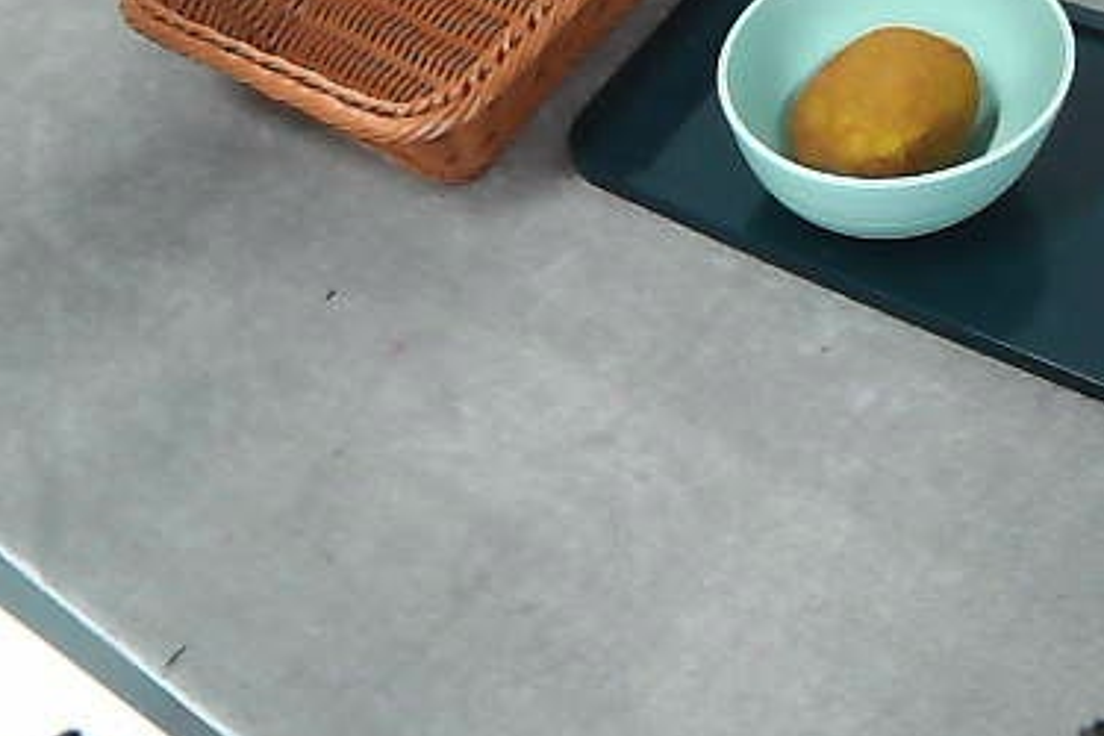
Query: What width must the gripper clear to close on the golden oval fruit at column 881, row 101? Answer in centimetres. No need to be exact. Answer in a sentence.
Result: Edge to edge, the golden oval fruit at column 881, row 101 spans 7 centimetres.
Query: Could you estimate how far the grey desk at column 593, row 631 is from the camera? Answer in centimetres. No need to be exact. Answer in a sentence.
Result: The grey desk at column 593, row 631 appears at a camera distance of 43 centimetres.
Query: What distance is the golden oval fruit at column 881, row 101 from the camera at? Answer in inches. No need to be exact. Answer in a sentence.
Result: From the lens, the golden oval fruit at column 881, row 101 is about 18 inches away.
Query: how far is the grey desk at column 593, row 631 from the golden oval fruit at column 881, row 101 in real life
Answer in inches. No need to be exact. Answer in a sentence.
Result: A string stretched from the golden oval fruit at column 881, row 101 to the grey desk at column 593, row 631 would measure 8 inches.
